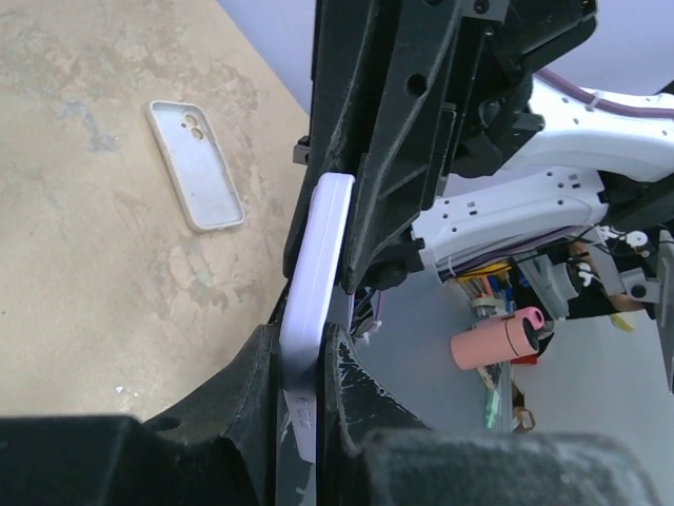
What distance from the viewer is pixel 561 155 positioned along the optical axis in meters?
0.363

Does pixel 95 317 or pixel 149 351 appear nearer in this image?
pixel 95 317

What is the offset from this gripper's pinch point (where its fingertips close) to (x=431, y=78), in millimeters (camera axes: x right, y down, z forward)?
(46, -92, 23)

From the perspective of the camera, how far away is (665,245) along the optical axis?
0.747 meters

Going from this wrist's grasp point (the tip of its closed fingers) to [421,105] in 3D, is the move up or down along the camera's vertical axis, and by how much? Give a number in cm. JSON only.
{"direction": "up", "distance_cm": 8.7}

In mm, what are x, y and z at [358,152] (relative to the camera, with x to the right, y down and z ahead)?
(8, -39, 178)

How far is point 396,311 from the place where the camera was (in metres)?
0.721

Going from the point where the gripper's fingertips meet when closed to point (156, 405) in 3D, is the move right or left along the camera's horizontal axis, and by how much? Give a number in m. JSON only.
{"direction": "left", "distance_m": 0.140}

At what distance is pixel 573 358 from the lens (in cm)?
257.1

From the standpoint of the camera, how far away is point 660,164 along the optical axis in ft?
1.283

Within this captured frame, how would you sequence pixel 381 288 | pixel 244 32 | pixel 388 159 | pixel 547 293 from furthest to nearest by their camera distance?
pixel 547 293 > pixel 244 32 > pixel 381 288 > pixel 388 159

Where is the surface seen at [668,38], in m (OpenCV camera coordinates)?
(0.423, -0.273, 0.583)

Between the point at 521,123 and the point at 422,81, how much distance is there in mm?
174

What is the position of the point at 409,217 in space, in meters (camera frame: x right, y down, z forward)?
(0.033, -0.016, 0.212)

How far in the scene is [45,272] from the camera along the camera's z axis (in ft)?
1.119

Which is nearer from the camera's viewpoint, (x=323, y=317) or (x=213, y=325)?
(x=323, y=317)

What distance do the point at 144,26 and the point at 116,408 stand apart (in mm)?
425

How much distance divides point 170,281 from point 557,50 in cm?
35.9

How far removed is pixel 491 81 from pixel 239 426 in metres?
0.273

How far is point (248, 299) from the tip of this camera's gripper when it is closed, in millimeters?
359

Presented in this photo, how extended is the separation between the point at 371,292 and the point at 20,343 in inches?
13.51

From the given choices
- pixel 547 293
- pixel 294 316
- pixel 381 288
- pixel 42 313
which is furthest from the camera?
pixel 547 293

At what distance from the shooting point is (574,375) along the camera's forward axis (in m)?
2.519

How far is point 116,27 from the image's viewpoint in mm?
487

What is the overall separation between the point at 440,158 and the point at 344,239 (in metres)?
0.074

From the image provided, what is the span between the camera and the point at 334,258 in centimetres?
13.5

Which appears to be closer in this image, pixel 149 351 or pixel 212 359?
pixel 149 351
